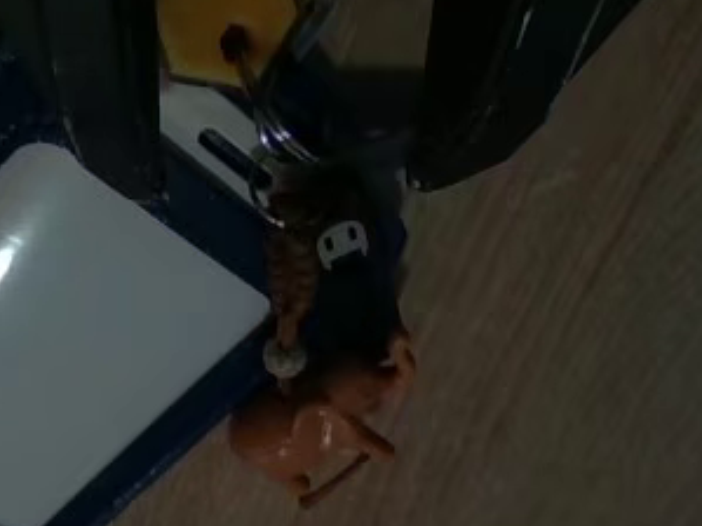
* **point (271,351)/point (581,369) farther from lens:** Point (581,369).
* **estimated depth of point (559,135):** 169 millimetres.
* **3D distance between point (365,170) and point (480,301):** 44 millimetres.
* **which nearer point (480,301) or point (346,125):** Point (346,125).
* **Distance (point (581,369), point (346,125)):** 86 millimetres.
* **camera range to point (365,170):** 155 millimetres.
